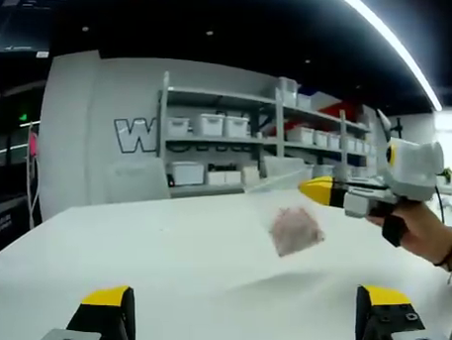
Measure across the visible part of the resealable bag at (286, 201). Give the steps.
Real size ~ 10.6 cm
Edges: (277, 177), (303, 248)
Size in pixels = sqrt((303 - 277)**2 + (248 - 177)**2) = 76 px
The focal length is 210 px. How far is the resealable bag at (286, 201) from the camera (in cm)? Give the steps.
Distance = focal length * real size / size in pixels = 210 * 10.6 / 76 = 29.3 cm
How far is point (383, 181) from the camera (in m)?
0.244
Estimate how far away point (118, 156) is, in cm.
237.6
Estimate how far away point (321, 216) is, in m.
0.700
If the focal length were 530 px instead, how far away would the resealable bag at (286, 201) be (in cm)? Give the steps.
Distance = focal length * real size / size in pixels = 530 * 10.6 / 76 = 73.9 cm
